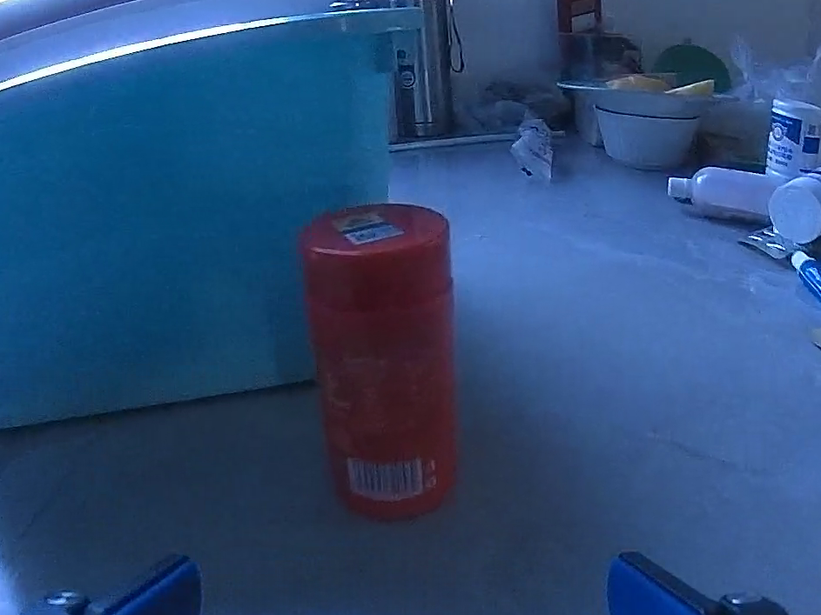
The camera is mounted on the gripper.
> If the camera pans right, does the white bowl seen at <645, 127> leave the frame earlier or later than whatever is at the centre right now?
later
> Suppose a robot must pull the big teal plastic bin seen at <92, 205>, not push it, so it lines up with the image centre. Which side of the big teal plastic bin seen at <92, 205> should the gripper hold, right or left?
right
